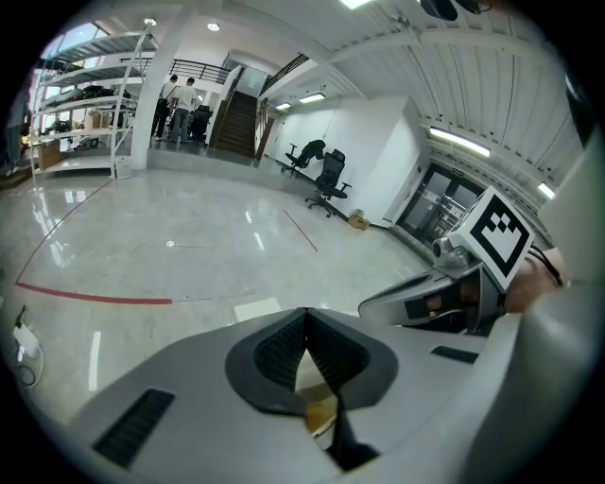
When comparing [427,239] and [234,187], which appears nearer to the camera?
[234,187]

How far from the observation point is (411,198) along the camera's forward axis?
12.128ft

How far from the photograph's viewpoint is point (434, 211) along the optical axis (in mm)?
3235

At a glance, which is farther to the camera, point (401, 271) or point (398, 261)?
point (398, 261)

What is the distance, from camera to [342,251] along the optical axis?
1.58 m

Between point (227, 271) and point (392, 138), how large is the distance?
3160mm

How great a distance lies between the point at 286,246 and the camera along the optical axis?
1239 mm

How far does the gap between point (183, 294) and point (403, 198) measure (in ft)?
15.59

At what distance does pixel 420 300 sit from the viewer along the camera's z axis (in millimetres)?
99

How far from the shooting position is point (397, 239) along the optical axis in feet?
12.18

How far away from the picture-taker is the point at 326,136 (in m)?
3.15

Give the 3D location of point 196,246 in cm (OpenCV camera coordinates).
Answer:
(-70.5, 3.3, 80.9)

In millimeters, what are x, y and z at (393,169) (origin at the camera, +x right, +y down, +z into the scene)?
(1896, -1504, 2506)

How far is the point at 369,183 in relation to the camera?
244.1 centimetres

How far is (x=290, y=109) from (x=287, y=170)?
3.51m

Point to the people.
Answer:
(181,103)

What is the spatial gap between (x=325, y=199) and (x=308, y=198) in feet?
1.52

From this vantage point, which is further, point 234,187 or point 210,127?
point 210,127
